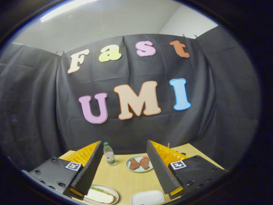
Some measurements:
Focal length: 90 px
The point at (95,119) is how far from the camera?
roughly 0.773 meters
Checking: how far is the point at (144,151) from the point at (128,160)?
roughly 0.251 meters
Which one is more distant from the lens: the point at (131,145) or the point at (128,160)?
the point at (131,145)
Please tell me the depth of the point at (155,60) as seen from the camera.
roughly 0.799 meters
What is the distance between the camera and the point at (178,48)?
roughly 0.800 meters
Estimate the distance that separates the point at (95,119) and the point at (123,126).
roughly 0.267 meters
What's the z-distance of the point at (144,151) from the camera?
roughly 0.765 meters
